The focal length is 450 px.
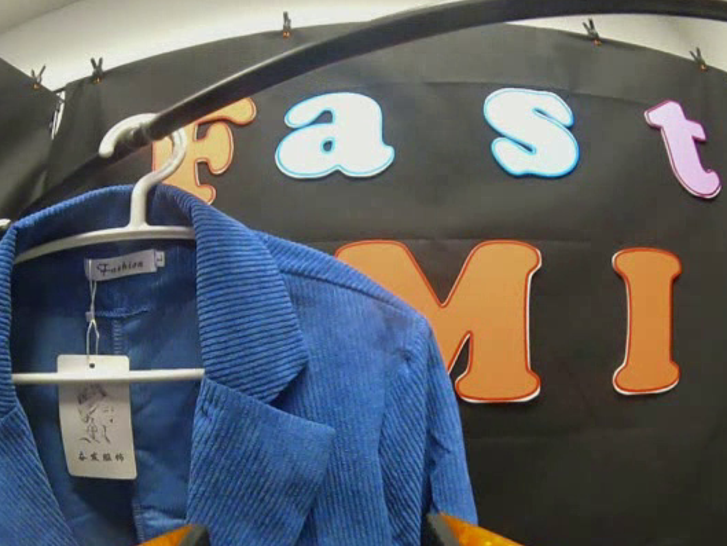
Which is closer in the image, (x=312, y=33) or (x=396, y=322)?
(x=396, y=322)

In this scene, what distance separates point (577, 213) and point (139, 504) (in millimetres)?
895

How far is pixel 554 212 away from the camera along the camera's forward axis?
0.829 metres

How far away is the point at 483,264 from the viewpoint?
32.17 inches

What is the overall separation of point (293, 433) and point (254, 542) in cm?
8.6

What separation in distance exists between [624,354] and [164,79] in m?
1.340

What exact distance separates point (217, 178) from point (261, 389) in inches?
31.82

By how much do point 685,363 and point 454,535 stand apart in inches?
34.85

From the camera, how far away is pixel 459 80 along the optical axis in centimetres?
94.0

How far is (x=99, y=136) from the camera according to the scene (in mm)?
995

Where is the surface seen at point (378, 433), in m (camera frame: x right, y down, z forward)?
(0.012, 0.120, 0.275)

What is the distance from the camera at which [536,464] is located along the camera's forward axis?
28.21 inches

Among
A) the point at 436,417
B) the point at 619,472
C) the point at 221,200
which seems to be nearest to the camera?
the point at 436,417

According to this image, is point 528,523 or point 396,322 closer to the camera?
point 396,322

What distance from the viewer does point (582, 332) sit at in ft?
2.507

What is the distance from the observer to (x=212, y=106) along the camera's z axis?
245 millimetres

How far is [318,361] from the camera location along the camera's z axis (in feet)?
0.927

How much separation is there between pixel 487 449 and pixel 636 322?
0.412 meters

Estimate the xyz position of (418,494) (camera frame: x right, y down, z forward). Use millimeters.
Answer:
(44, 176, 276)

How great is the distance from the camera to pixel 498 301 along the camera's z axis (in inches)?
31.38

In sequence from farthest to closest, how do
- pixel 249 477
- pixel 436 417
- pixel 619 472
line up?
pixel 619 472 → pixel 436 417 → pixel 249 477

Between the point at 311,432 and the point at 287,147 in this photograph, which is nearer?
the point at 311,432

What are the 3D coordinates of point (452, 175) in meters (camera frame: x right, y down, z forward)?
(0.184, -0.229, 0.873)
